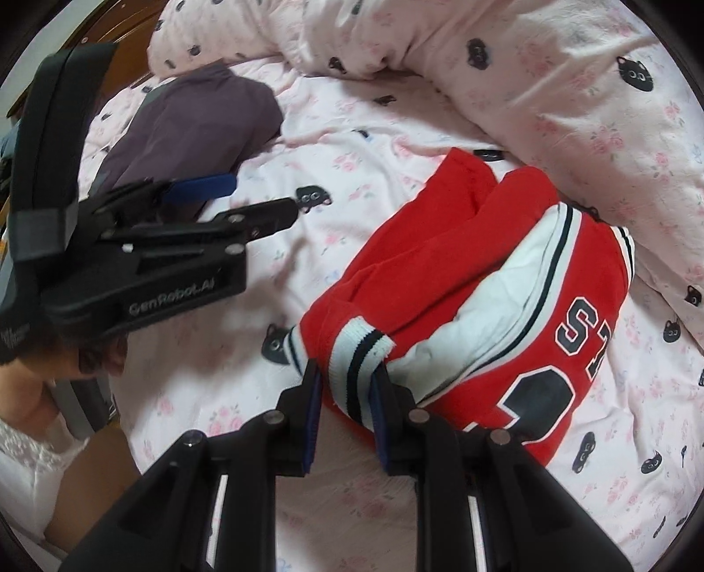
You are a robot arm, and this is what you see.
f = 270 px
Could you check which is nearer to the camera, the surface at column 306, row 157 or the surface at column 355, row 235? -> The surface at column 355, row 235.
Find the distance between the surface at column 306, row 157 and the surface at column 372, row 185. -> 83 mm.
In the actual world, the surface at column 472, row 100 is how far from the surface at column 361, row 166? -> 141 mm.
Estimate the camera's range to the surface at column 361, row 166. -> 218 mm.
